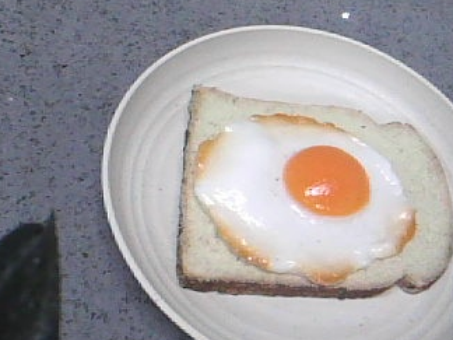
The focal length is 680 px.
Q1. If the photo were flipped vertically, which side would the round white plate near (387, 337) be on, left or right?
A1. Right.

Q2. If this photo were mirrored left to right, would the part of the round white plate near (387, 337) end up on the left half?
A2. Yes.

